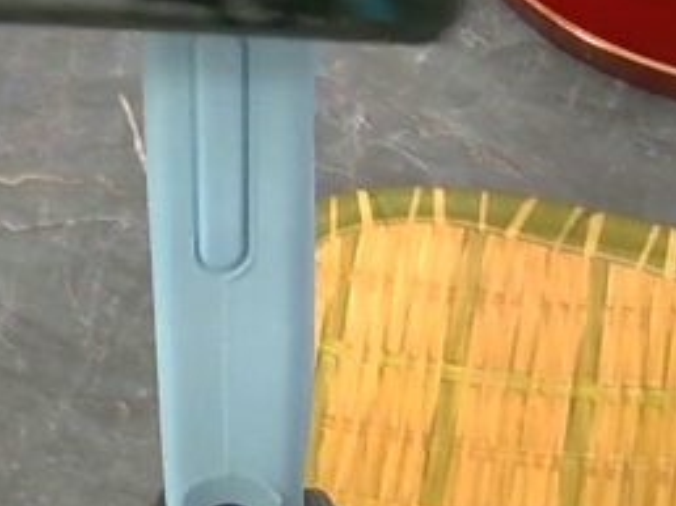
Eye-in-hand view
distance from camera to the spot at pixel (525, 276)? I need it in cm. about 36.7 cm
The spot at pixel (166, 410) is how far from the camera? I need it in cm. about 8.2 cm
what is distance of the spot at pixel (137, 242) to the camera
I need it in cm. about 40.9 cm
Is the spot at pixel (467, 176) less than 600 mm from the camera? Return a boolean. true
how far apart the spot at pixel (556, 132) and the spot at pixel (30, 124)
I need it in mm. about 219 mm
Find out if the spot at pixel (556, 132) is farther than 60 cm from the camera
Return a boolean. false
